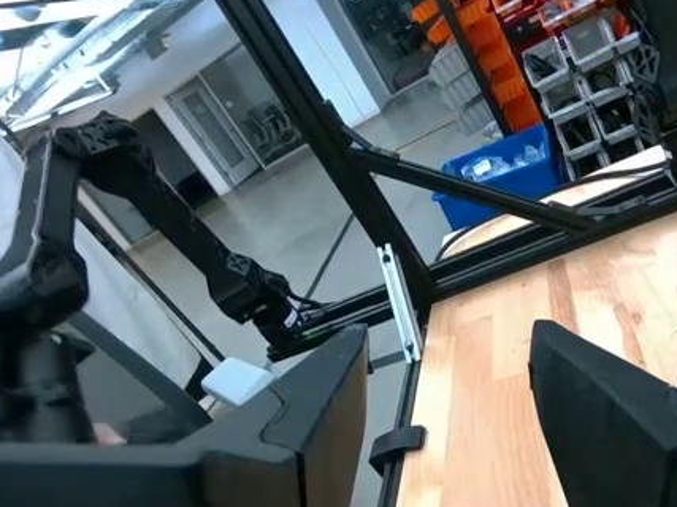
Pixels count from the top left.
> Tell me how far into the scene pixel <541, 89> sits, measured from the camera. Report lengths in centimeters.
214
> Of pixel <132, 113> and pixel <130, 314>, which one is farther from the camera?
pixel <132, 113>
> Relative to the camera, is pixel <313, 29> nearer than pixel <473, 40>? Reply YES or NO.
NO.
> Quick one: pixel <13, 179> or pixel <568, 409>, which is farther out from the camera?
pixel <13, 179>
